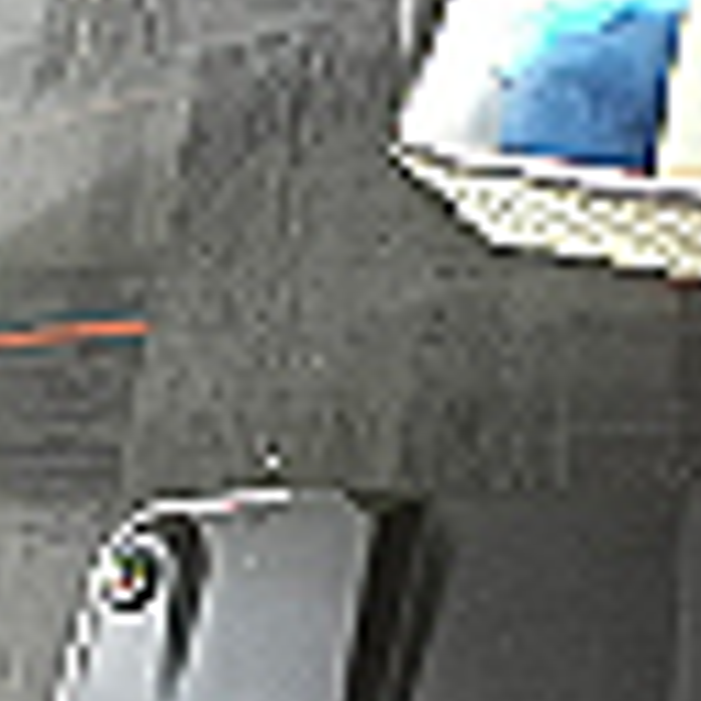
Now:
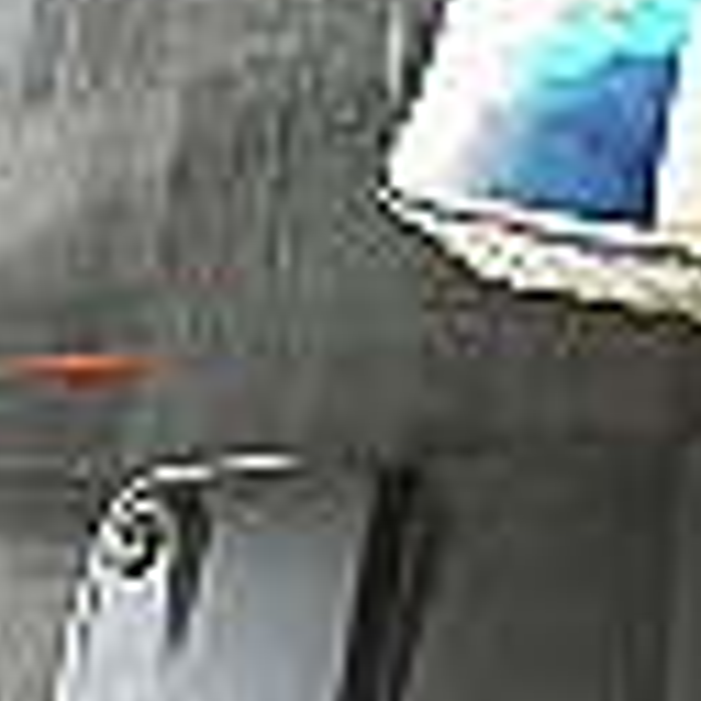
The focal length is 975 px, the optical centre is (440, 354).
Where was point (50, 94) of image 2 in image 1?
[63, 74]
